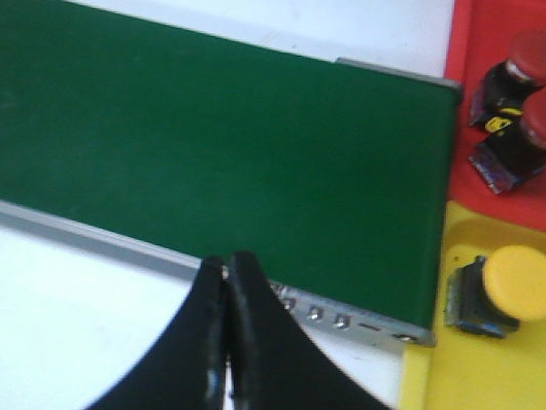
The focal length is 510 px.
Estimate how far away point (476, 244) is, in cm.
33.4
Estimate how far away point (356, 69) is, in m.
0.319
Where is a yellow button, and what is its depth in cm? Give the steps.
Pixel: (520, 276)
Opposite edges: (520, 245), (520, 319)
Apparent size = 319 − 245 = 74 px
True size ≈ 3.7 cm
Depth = focal length × true size / apparent size = 510 × 3.7 / 74 = 25.5 cm
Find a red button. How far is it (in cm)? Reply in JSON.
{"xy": [534, 47], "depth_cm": 31.6}
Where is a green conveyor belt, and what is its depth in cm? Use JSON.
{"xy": [189, 142], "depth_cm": 30.1}
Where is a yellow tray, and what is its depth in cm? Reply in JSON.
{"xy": [474, 375], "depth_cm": 30.3}
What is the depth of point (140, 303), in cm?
33.0
